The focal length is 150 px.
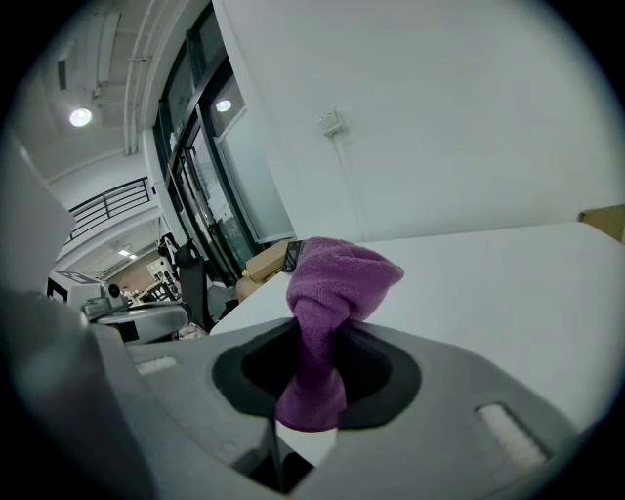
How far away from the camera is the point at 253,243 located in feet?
5.411

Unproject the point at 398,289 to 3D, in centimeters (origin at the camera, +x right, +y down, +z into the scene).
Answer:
(19.0, 9.2, 29.3)

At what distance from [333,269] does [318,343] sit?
0.051 m

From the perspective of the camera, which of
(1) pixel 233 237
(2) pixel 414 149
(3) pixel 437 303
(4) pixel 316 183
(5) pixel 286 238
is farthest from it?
(1) pixel 233 237

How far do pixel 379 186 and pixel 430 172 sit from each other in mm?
191

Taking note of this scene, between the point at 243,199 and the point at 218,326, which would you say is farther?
the point at 243,199

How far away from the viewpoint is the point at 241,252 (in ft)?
6.548

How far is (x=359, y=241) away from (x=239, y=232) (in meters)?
1.591

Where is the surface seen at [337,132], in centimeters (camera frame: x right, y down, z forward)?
(9.8, -46.2, 49.6)

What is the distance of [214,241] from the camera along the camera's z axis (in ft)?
6.998

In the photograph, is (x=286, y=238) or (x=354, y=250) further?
(x=286, y=238)

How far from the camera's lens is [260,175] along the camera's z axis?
4.014ft

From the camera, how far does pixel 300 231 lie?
0.803m

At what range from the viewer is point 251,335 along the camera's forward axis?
0.239ft

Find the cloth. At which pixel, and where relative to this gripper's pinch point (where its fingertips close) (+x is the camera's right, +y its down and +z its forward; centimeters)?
(332,293), offset (1.9, -2.5, -1.8)

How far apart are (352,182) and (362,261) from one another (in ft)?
1.852

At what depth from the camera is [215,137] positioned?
1.280 metres

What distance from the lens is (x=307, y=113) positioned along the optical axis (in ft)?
1.657
